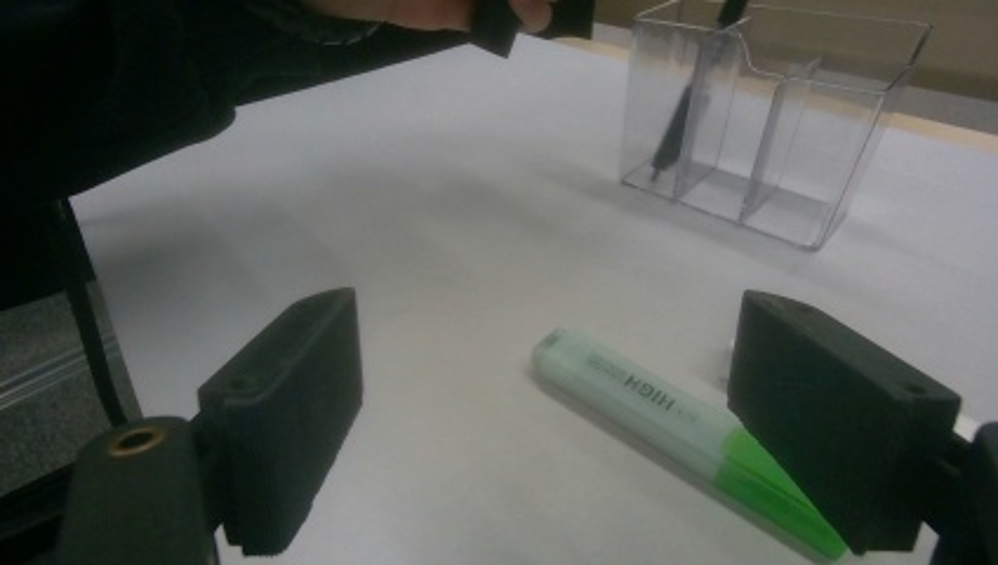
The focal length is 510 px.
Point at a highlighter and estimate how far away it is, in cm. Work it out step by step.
Pixel: (688, 429)
Edge pixels: (680, 463), (715, 407)
Apparent span = sqrt((715 - 680)^2 + (463 - 407)^2) = 66 px
True span: about 2.4 cm
Distance from the camera = focal length * true span / apparent span = 510 * 2.4 / 66 = 18.5 cm
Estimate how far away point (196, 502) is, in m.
0.051
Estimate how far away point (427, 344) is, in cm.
23.5
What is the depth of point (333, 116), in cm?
44.6
